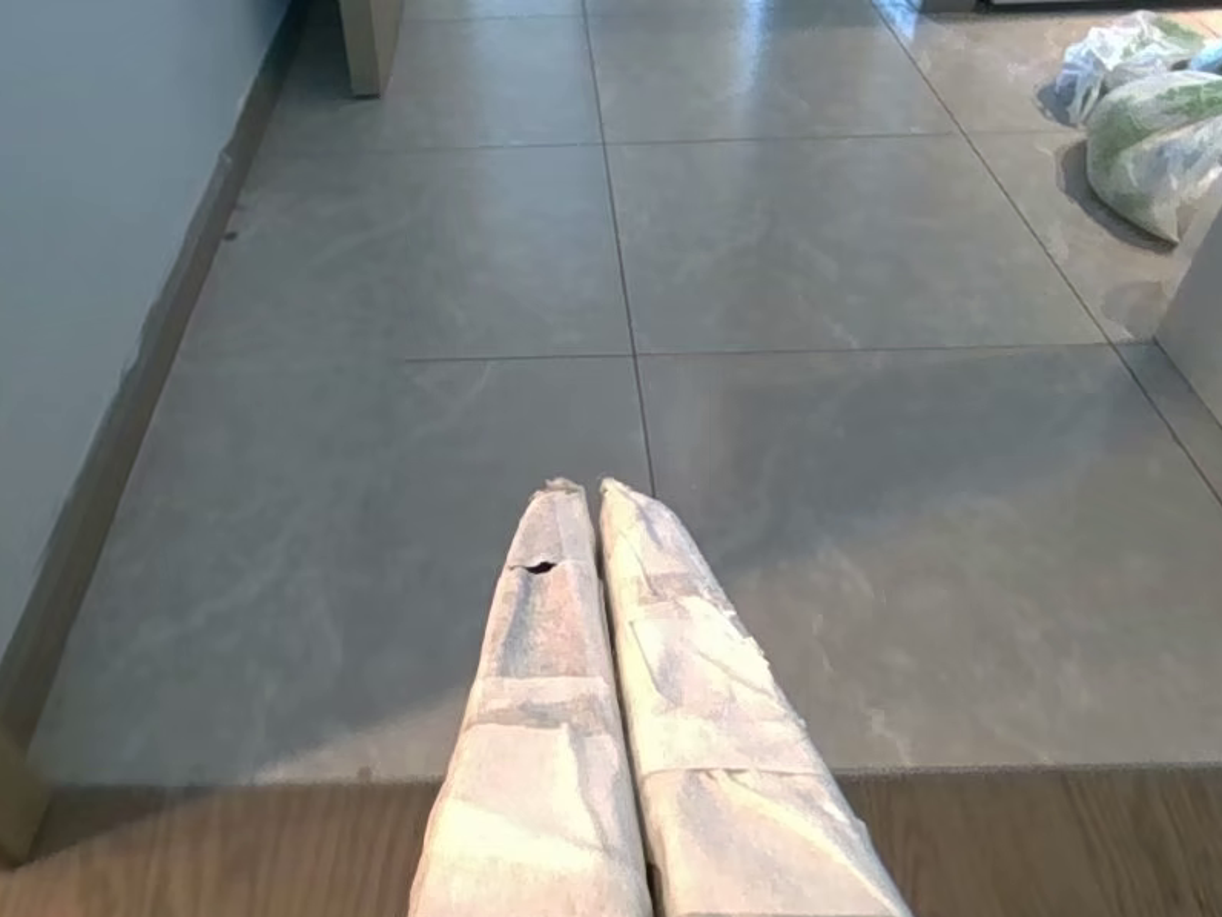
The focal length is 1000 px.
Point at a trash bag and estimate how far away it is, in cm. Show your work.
Location: (1175, 128)
Edges: (1120, 212), (1207, 73)
Size in the image = √((1207 - 1120)² + (212 - 73)²) = 164 px
Physical size ≈ 24.4 cm
Distance = focal length × physical size / size in the image = 1000 × 24.4 / 164 = 148.8 cm
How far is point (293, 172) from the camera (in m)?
1.67
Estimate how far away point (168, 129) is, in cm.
132.8
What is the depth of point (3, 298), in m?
0.91
